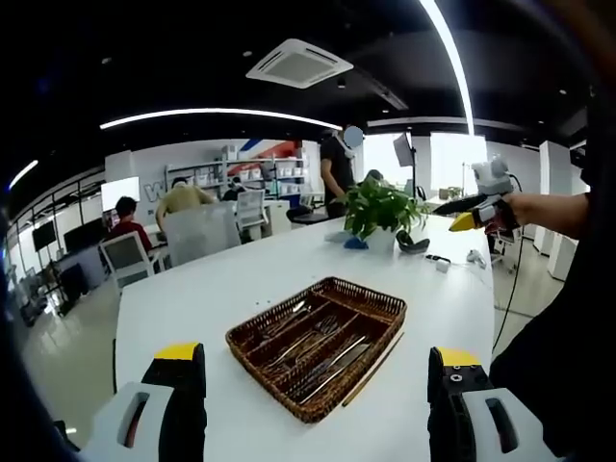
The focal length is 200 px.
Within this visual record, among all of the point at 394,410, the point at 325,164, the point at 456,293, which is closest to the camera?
the point at 394,410

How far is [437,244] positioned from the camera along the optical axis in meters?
0.974

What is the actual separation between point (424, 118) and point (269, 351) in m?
5.406

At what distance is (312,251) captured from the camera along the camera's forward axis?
94.8 cm

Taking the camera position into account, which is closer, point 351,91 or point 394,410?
point 394,410

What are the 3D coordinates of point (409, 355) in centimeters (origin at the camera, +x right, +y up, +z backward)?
(18.6, -22.0, -34.9)

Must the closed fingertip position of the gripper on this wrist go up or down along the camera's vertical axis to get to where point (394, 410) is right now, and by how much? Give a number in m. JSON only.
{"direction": "down", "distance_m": 0.214}

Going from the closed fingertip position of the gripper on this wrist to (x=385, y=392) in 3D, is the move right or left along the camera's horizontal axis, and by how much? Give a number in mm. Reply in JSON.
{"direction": "right", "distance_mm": 118}

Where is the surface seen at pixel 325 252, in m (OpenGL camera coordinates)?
(0.029, -0.016, -0.930)

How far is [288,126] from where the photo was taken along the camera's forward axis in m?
4.626

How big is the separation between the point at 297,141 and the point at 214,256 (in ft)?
16.931

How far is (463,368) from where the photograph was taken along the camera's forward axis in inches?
2.63

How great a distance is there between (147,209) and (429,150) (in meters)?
6.744

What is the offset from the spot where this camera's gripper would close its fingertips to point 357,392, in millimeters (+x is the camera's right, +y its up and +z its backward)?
(68, -197, -160)

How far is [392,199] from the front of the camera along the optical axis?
764 millimetres

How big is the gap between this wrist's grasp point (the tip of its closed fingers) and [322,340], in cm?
31.9

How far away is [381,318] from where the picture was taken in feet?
1.542

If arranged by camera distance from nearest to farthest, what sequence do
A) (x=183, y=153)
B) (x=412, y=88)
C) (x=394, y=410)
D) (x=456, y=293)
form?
(x=394, y=410)
(x=456, y=293)
(x=412, y=88)
(x=183, y=153)

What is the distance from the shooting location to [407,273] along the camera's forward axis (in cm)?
69.6

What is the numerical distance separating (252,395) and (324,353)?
161 mm

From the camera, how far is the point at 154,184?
314.2cm

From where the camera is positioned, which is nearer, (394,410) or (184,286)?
(394,410)

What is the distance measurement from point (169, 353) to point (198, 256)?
114.9 centimetres

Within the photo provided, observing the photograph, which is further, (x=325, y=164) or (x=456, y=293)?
(x=325, y=164)

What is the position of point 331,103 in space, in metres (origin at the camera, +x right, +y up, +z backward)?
(0.251, 3.029, -3.431)

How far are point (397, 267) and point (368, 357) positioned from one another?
0.508 metres

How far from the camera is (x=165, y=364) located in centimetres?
6.6
